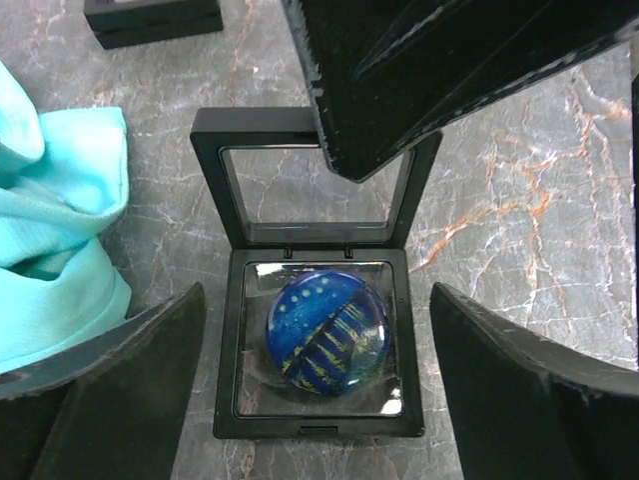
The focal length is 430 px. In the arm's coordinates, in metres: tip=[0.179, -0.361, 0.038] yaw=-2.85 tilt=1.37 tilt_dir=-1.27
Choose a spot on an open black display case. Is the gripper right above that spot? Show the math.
Open black display case: at (230, 400)
Going straight down, the gripper lands at: (319, 299)
Error right in the picture: about -0.032 m
Error up in the picture: about -0.031 m
Picture right, in the arm's axes = (cos(yaw), sin(yaw)) = (cos(-2.85), sin(-2.85)) = (-0.958, -0.287)
Picture up, in the arm's axes = (-sin(yaw), cos(yaw)) = (0.287, -0.958)
Move = error right * picture right + error up * picture up = -0.032 * (-0.958, -0.287) + (-0.031) * (0.287, -0.958) = (0.022, 0.039) m
Target = tip + move = (0.179, -0.361) + (0.022, 0.039) = (0.201, -0.322) m
Length of the move = sqrt(0.022^2 + 0.039^2) = 0.045 m
Lined up (within 0.02 m)? 0.045 >= 0.02, so no
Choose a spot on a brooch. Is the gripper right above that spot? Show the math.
Brooch: at (328, 330)
Going straight down, the gripper lands at: (319, 299)
Error right in the picture: about 0.003 m
Error up in the picture: about -0.010 m
Picture right, in the arm's axes = (cos(yaw), sin(yaw)) = (cos(-2.85), sin(-2.85)) = (-0.958, -0.287)
Picture up, in the arm's axes = (-sin(yaw), cos(yaw)) = (0.287, -0.958)
Move = error right * picture right + error up * picture up = 0.003 * (-0.958, -0.287) + (-0.010) * (0.287, -0.958) = (-0.006, 0.009) m
Target = tip + move = (0.179, -0.361) + (-0.006, 0.009) = (0.173, -0.352) m
Length of the move = sqrt((-0.006)^2 + 0.009^2) = 0.011 m
Lined up (within 0.02 m)? 0.011 < 0.02, so yes
